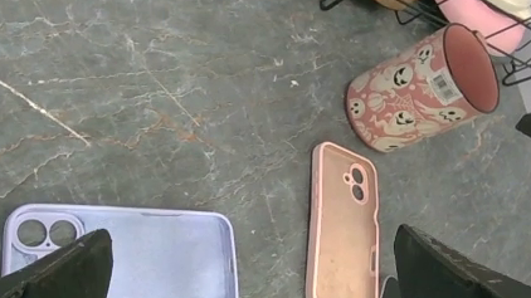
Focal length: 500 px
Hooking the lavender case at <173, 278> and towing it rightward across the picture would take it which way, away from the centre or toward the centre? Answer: toward the centre
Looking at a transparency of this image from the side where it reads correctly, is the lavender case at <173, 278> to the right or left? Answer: left
